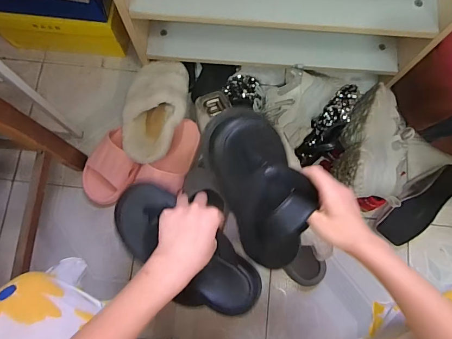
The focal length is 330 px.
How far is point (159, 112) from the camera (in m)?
0.685
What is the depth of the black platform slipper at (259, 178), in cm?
45.1
